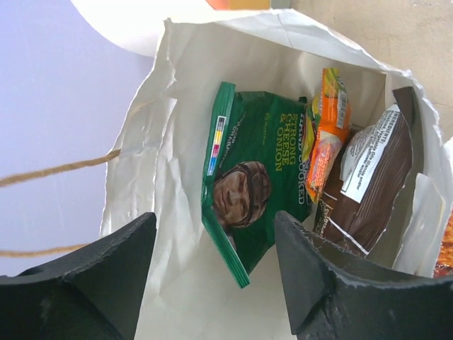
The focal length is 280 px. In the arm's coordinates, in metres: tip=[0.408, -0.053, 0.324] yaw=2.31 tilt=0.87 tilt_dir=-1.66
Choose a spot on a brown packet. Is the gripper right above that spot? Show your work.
Brown packet: pixel (376, 161)
Going straight down, the gripper lands at: (324, 167)
Error right in the picture: about 0.060 m
Error up in the picture: about 0.025 m
Picture right, in the arm's axes = (cos(yaw), sin(yaw)) = (cos(2.31), sin(2.31)) = (-0.674, 0.739)
Picture up, in the arm's axes = (-sin(yaw), cos(yaw)) = (-0.739, -0.674)
Move = error right * picture right + error up * picture up = 0.060 * (-0.674, 0.739) + 0.025 * (-0.739, -0.674) = (-0.059, 0.027) m
New position = tip + move = (0.408, -0.053) + (-0.059, 0.027) = (0.349, -0.026) m
Length of the move = sqrt((-0.059)^2 + 0.027^2) = 0.065 m
Lined up (within 0.02 m)? 0.065 >= 0.02, so no
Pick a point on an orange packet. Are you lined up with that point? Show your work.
Orange packet: pixel (329, 111)
Going straight down, the gripper lands at: (324, 167)
Error right in the picture: about -0.005 m
Error up in the picture: about 0.054 m
Picture right, in the arm's axes = (cos(yaw), sin(yaw)) = (cos(2.31), sin(2.31)) = (-0.674, 0.739)
Picture up, in the arm's axes = (-sin(yaw), cos(yaw)) = (-0.739, -0.674)
Move = error right * picture right + error up * picture up = -0.005 * (-0.674, 0.739) + 0.054 * (-0.739, -0.674) = (-0.037, -0.040) m
New position = tip + move = (0.408, -0.053) + (-0.037, -0.040) = (0.371, -0.093) m
Length of the move = sqrt((-0.037)^2 + (-0.040)^2) = 0.054 m
Lined up (within 0.02 m)? 0.054 >= 0.02, so no
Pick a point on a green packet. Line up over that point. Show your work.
Green packet: pixel (255, 170)
Going straight down, the gripper lands at: (324, 167)
Error right in the picture: about -0.084 m
Error up in the picture: about -0.016 m
Picture right, in the arm's axes = (cos(yaw), sin(yaw)) = (cos(2.31), sin(2.31)) = (-0.674, 0.739)
Picture up, in the arm's axes = (-sin(yaw), cos(yaw)) = (-0.739, -0.674)
Move = error right * picture right + error up * picture up = -0.084 * (-0.674, 0.739) + (-0.016) * (-0.739, -0.674) = (0.068, -0.051) m
New position = tip + move = (0.408, -0.053) + (0.068, -0.051) = (0.476, -0.104) m
Length of the move = sqrt(0.068^2 + (-0.051)^2) = 0.085 m
Lined up before moving (within 0.02 m)? 0.085 >= 0.02, so no
